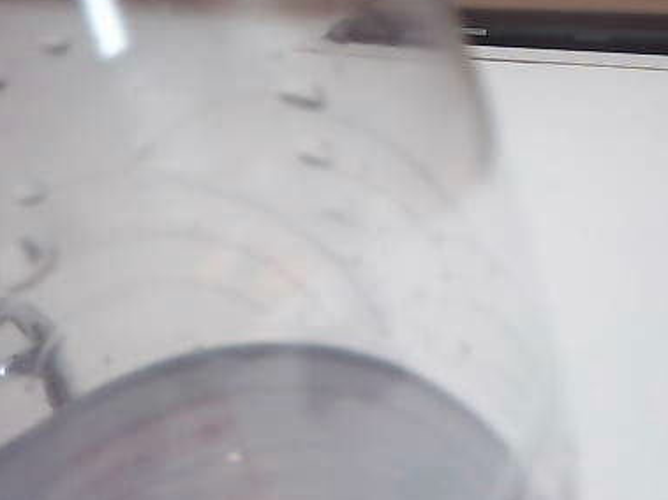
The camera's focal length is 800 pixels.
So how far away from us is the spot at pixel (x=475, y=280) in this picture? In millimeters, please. Its depth is about 295mm.
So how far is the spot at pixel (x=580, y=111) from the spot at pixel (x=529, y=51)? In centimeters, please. Around 8cm, point to point.
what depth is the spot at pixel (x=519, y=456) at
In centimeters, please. The spot at pixel (x=519, y=456) sits about 23cm away.
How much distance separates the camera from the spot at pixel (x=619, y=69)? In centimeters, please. Approximately 41cm.
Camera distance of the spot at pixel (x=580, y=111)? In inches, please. Maybe 15in.
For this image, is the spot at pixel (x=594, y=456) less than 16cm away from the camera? No.
